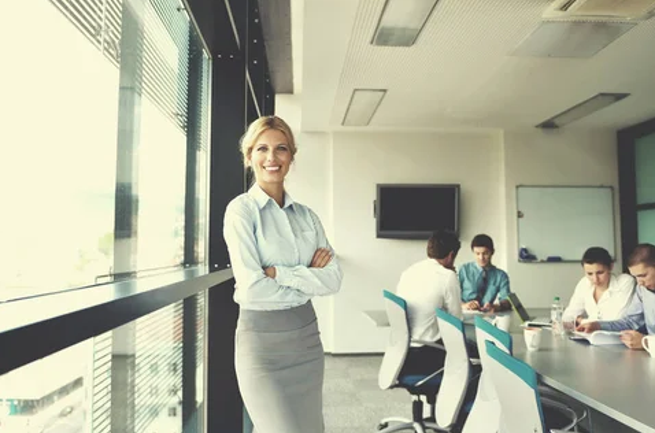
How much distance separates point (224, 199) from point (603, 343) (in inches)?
95.3

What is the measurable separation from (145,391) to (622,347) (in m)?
2.72

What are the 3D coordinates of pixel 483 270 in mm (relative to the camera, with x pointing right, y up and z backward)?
(1561, -542, -5316)

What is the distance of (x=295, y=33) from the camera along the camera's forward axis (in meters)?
5.38

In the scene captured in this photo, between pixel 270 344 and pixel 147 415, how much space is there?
1.53 feet

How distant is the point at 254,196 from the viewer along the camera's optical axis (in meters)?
2.10

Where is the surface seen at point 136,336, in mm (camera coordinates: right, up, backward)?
(-593, -372, -1672)

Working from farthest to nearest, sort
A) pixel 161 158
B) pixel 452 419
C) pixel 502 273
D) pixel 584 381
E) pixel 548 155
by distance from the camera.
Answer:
pixel 548 155 > pixel 502 273 > pixel 452 419 > pixel 584 381 > pixel 161 158

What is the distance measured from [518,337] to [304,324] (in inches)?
80.5

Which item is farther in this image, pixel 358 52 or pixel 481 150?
pixel 481 150

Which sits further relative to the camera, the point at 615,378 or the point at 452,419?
the point at 452,419

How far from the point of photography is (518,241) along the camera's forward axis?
710 centimetres

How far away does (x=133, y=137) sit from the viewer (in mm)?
1589

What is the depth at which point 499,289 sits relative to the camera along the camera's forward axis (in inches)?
205

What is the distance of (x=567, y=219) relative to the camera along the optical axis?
7157 mm

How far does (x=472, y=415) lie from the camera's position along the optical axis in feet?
8.59

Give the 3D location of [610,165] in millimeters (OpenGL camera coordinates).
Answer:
(3917, 712, -7285)

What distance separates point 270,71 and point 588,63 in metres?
3.42

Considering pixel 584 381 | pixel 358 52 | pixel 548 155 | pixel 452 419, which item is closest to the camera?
pixel 584 381

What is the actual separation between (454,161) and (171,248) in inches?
227

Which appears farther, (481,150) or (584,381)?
(481,150)

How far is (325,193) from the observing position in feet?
24.2

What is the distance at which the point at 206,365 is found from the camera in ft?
8.19
